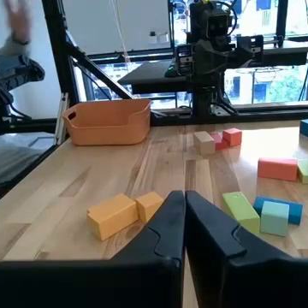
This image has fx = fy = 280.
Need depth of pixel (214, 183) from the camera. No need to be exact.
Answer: Pixel (214, 183) lies at roughly 0.46 meters from the camera.
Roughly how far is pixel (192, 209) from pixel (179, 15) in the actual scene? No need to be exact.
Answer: The distance of pixel (192, 209) from pixel (179, 15) is about 3.31 meters.
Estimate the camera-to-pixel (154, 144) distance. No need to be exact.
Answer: Pixel (154, 144) sits 0.64 meters from the camera.
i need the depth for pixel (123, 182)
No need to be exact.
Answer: The camera is separated from pixel (123, 182) by 0.49 meters.
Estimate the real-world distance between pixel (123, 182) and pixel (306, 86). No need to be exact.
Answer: Straight-line distance, pixel (123, 182) to pixel (306, 86): 2.42 meters.
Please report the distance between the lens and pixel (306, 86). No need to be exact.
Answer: Relative to the camera, pixel (306, 86) sits at a depth of 2.38 meters.
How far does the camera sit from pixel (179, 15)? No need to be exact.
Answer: The z-distance from the camera to pixel (179, 15) is 3.02 meters.
